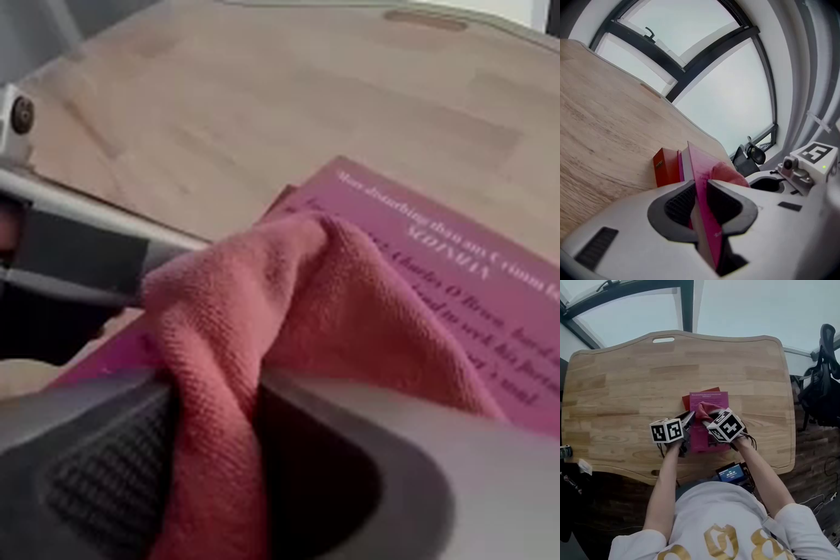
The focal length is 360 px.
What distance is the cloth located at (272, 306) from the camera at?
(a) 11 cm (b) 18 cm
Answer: (a)
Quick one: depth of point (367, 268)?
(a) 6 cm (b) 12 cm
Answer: (b)
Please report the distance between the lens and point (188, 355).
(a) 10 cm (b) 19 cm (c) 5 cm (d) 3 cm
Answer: (a)
